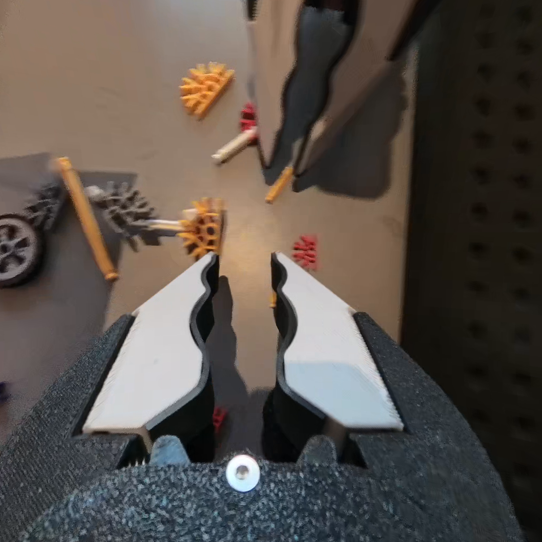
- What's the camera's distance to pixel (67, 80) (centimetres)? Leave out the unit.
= 19.7
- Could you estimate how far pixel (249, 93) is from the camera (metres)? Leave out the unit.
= 0.202
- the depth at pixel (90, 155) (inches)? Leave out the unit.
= 7.4
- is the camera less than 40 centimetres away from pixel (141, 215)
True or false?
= true
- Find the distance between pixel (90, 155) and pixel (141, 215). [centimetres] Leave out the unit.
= 6.6
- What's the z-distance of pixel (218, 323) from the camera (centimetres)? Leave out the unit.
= 17.2
